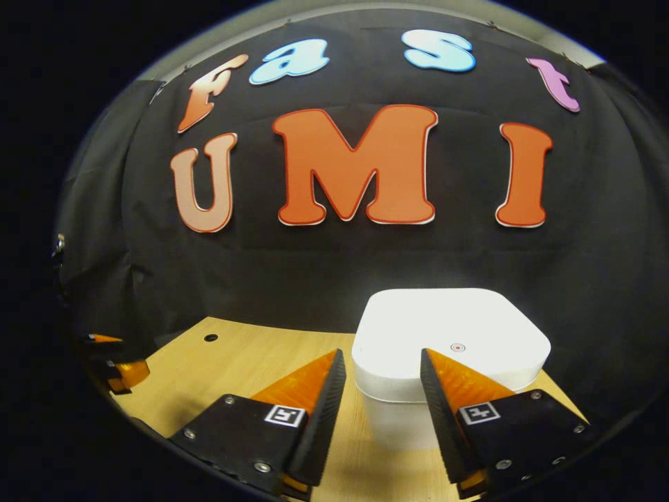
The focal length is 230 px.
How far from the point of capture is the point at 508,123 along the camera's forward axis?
0.30 metres

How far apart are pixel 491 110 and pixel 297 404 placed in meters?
0.60

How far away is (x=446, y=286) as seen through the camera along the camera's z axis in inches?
18.93

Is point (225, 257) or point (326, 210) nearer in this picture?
point (326, 210)

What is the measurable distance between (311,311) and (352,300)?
0.12 m

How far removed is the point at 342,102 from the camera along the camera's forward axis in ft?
1.21

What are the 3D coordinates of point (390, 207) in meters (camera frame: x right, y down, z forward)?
(0.112, -0.102, 0.437)

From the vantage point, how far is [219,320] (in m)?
0.69

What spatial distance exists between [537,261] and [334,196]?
0.55 m

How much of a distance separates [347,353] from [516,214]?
56.7 centimetres

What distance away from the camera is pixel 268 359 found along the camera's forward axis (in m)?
0.49

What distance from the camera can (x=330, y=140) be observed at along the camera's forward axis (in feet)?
1.33

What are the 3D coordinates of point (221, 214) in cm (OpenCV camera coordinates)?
(-29.1, -10.4, 51.3)

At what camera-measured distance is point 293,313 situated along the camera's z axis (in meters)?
0.60

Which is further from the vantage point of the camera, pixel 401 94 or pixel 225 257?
pixel 225 257

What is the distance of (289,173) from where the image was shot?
0.45 m

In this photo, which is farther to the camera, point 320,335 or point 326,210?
point 320,335
